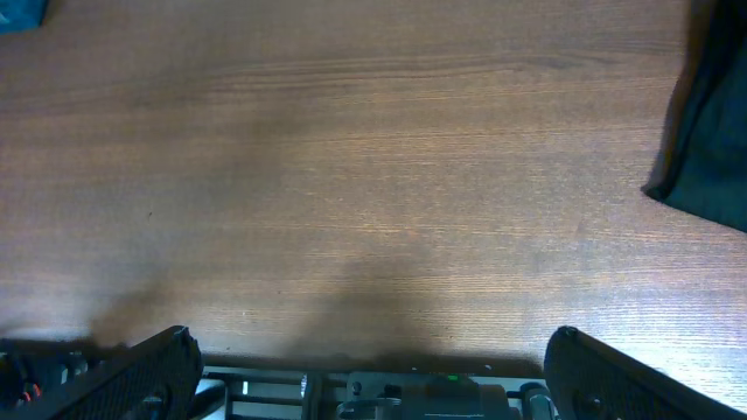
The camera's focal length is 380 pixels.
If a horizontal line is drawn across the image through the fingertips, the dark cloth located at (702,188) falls above it.
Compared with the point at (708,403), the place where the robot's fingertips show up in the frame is higher.
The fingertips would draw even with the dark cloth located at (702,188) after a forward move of 24.8 centimeters.
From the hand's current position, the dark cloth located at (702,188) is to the right.
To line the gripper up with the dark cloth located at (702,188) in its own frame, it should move 30.0 centimeters right and 5.4 centimeters down.
